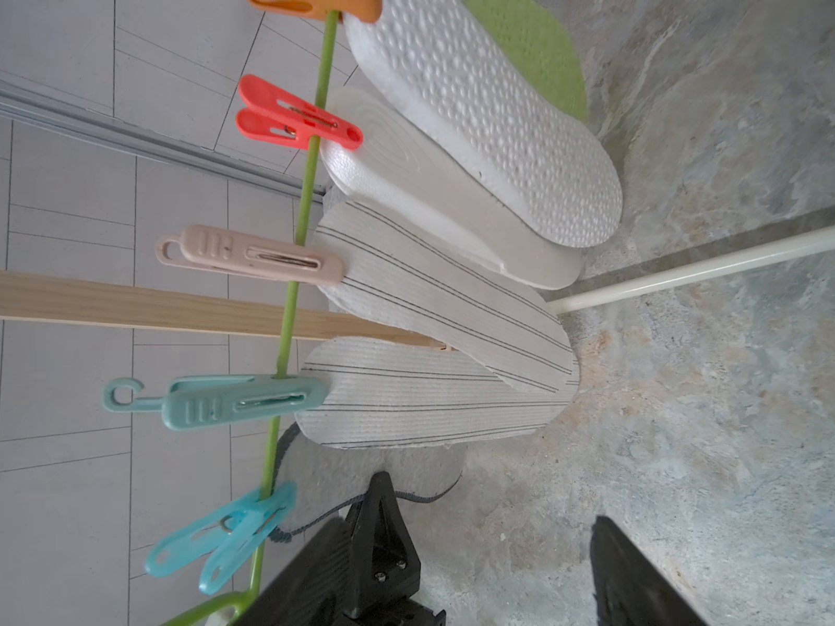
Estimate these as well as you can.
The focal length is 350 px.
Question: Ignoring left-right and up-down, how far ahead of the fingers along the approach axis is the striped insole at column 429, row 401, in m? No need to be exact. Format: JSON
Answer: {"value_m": 0.11}

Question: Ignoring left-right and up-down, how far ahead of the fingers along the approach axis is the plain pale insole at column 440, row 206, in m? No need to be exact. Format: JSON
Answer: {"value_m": 0.14}

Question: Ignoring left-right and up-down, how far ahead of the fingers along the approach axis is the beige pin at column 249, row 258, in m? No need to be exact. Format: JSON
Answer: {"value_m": 0.08}

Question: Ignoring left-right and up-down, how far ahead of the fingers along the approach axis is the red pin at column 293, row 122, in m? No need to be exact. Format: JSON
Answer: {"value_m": 0.09}

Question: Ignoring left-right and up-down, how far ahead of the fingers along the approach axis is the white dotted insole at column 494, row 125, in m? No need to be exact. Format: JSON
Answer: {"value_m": 0.15}

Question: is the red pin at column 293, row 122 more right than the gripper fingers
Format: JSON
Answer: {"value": false}

